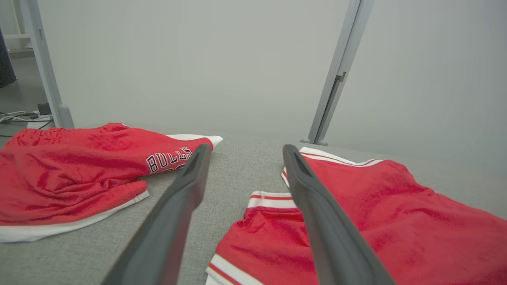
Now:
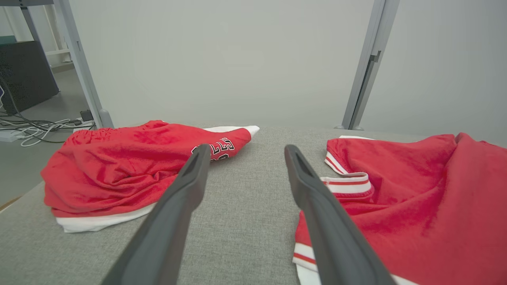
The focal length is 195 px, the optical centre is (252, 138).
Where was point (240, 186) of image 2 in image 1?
hidden
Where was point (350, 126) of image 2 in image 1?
[315, 141]
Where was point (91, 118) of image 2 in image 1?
[49, 113]
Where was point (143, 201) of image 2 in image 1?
[88, 211]
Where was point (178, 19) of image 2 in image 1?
[152, 19]
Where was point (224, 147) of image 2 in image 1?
[183, 157]
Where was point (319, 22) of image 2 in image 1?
[292, 40]
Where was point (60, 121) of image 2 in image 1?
[13, 113]
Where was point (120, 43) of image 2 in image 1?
[87, 37]
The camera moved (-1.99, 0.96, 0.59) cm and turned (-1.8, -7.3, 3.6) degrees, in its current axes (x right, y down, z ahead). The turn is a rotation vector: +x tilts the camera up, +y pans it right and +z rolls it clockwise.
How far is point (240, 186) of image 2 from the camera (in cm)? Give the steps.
Match in image 1: hidden, so can't triangulate
Estimated depth ≈ 25.5 cm
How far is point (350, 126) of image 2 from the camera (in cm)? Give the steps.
Match in image 1: (315, 141)
Lens distortion: small
Corrected for the turn = (315, 141) rotated by (1.8, 7.3, -3.6) degrees = (344, 130)
Shift in x = 344 - 350 = -6 px, too small to triangulate
Estimated depth ≈ 72.6 cm
